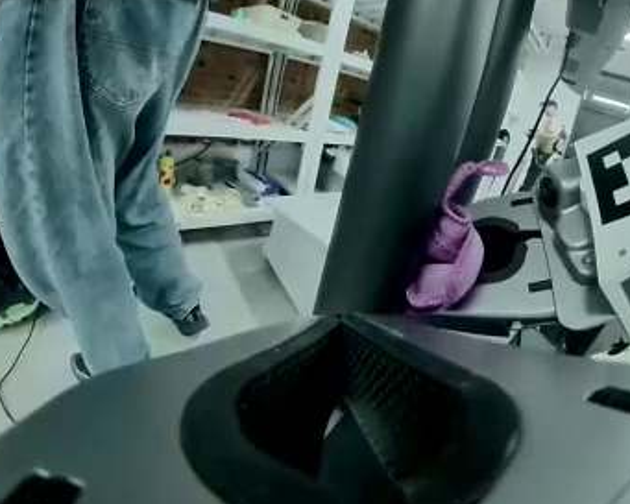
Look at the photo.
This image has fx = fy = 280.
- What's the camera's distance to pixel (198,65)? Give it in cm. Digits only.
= 130.1
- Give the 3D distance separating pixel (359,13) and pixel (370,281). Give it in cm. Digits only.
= 218.4
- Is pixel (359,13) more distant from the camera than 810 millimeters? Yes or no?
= Yes
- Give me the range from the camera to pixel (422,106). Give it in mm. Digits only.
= 94
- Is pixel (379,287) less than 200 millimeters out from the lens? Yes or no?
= Yes
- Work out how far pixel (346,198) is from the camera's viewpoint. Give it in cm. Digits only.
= 13.0
